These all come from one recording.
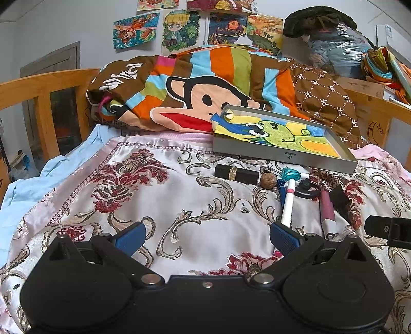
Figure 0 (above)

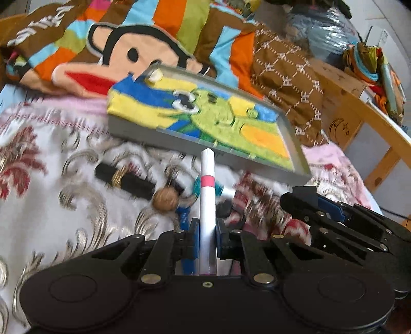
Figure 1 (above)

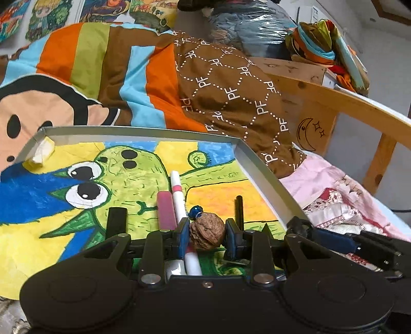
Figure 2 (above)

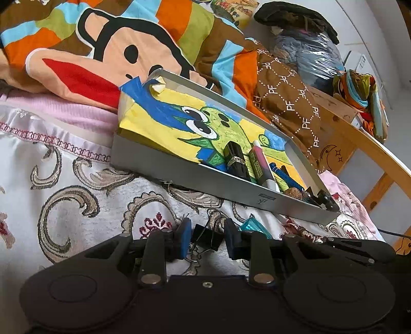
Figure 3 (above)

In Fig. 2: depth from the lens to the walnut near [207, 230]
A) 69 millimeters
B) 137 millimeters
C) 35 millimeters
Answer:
B)
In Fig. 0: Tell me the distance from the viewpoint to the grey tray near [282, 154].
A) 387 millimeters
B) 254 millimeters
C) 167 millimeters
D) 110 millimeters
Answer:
A)
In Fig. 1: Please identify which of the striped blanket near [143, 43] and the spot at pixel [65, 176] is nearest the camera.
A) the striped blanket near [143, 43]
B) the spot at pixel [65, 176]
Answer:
B)
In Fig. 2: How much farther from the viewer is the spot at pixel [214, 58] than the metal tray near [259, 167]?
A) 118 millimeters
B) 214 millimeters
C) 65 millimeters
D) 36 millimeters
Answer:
A)
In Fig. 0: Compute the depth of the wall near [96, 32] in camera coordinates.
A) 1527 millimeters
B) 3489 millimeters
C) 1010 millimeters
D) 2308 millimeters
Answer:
C)
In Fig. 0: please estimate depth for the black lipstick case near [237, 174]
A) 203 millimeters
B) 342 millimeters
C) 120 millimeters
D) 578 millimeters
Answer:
B)
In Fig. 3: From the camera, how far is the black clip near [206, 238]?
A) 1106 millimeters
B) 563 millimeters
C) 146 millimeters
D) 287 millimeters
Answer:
C)
